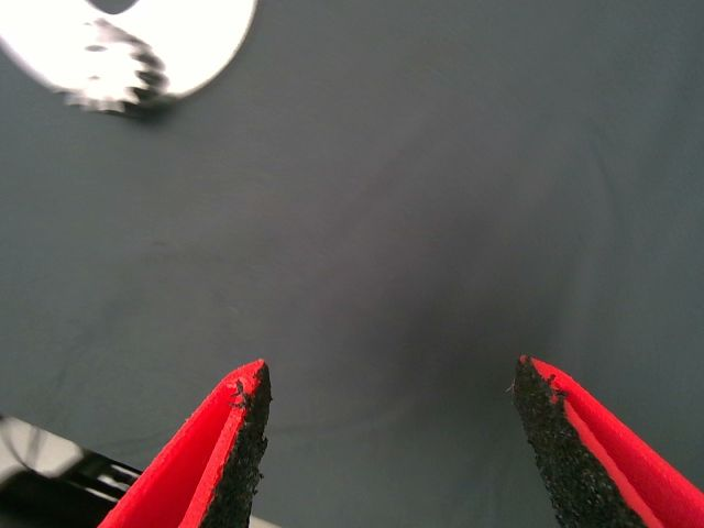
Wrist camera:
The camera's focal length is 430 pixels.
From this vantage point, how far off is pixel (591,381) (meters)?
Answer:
0.252 meters
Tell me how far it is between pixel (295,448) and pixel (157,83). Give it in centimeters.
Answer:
22.3 centimeters
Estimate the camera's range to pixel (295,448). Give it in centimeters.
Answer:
26.8 centimeters
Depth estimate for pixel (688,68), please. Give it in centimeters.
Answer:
20.8 centimeters
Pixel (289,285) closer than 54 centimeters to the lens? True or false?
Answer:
True
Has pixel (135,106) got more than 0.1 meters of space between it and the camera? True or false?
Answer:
True
